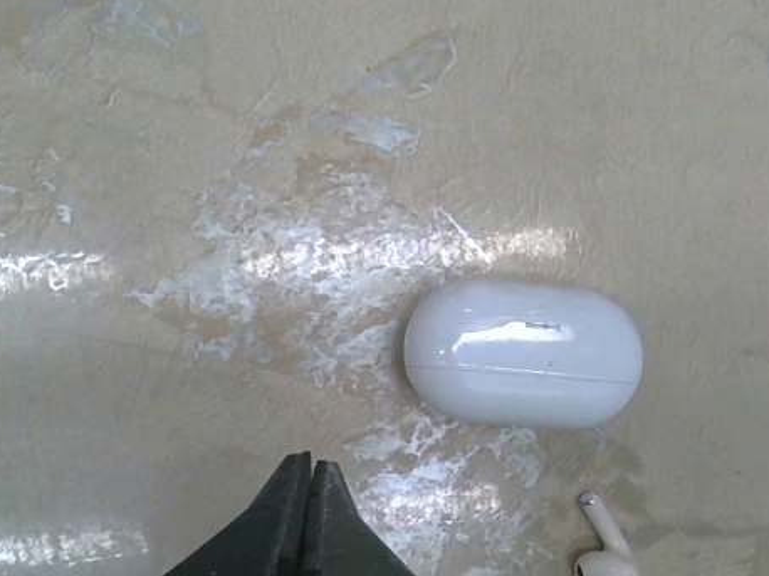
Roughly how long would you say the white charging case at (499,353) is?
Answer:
6.6 cm
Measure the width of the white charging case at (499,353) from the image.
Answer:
3.8 cm
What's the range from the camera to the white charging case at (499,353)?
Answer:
17.1 cm
